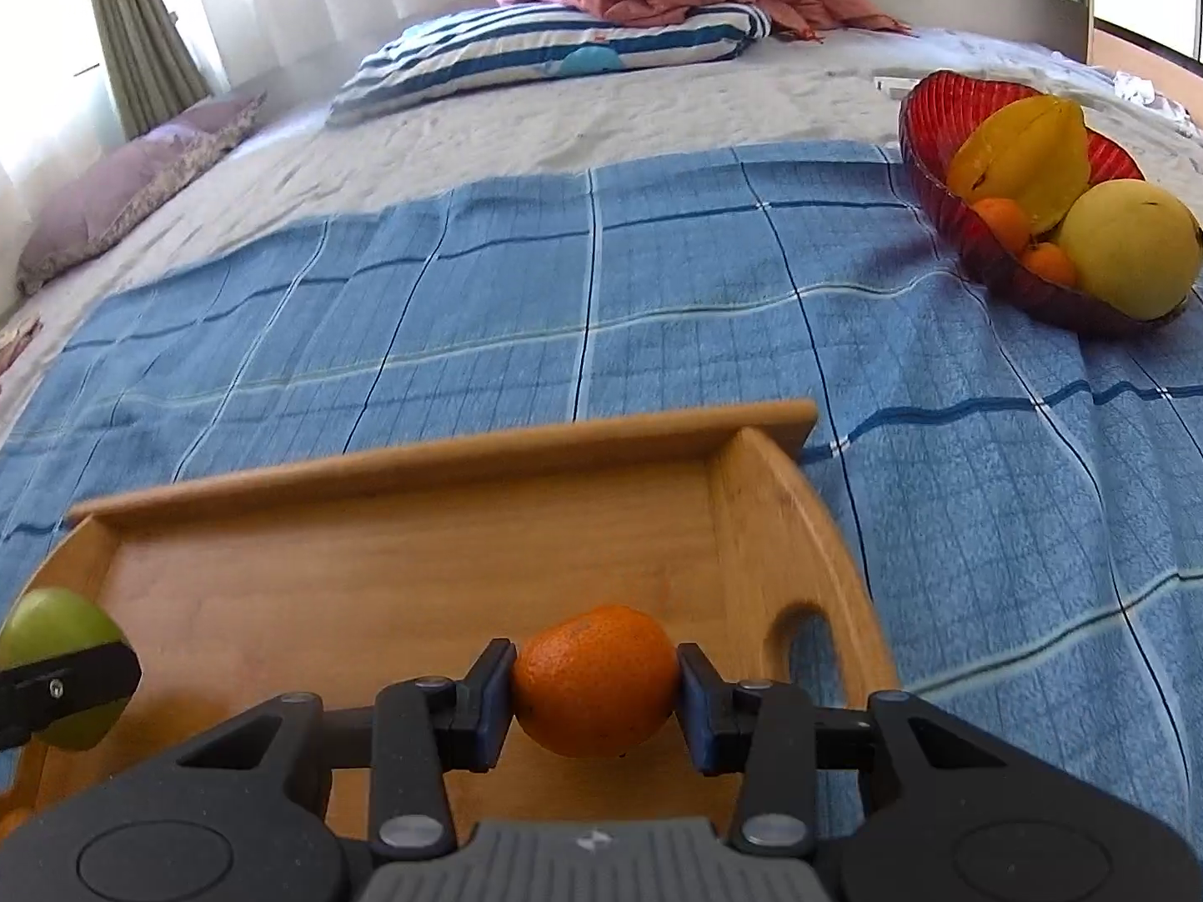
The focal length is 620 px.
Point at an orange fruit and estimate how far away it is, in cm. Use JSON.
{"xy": [595, 680], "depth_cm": 11.3}
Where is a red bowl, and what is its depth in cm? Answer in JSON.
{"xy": [947, 105], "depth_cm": 29.3}
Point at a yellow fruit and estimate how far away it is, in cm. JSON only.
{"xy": [1030, 153], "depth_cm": 25.0}
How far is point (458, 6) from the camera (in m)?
1.043
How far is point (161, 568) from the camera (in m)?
0.239
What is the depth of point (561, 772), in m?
0.163
